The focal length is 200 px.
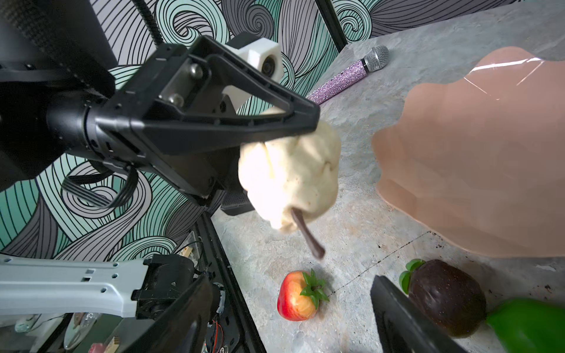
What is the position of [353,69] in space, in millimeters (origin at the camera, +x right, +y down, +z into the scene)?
(157, -245, 498)

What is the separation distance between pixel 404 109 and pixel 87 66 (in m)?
0.359

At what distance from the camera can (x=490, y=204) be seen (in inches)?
8.77

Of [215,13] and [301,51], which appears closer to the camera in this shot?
[215,13]

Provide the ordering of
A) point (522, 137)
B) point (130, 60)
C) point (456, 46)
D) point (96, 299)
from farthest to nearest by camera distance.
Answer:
point (130, 60) > point (456, 46) > point (96, 299) > point (522, 137)

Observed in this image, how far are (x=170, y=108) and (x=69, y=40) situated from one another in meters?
0.093

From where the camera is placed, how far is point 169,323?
0.214 feet

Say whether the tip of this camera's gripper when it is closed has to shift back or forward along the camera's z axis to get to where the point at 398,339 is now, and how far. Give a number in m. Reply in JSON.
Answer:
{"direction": "back", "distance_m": 0.021}

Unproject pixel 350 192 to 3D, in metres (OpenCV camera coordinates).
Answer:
(0.108, 0.031, 0.356)

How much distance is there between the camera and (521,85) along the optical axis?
0.243 m

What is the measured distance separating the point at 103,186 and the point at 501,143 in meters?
0.783

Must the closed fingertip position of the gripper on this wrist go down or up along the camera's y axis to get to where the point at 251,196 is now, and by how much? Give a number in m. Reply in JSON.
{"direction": "up", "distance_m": 0.039}

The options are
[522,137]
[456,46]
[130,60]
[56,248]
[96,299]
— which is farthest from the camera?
[56,248]

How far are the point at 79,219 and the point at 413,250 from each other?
72.5 cm

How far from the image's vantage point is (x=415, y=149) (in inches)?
11.75

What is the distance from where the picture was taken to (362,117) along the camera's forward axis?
17.40 inches

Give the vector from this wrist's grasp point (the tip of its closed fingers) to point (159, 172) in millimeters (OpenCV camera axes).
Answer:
(-80, -51, 28)

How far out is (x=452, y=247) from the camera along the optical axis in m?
0.231

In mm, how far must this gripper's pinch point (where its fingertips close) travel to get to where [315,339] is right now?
233

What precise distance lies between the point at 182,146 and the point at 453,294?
23.0cm

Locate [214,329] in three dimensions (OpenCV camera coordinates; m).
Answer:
(-0.136, 0.260, 0.353)

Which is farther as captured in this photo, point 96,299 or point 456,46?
point 456,46

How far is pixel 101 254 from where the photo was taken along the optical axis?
21.33 inches

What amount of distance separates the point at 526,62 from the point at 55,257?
37.67 inches

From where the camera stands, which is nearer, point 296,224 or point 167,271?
point 296,224

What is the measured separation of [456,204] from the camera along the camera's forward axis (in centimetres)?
23.6

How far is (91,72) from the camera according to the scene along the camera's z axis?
0.132 metres
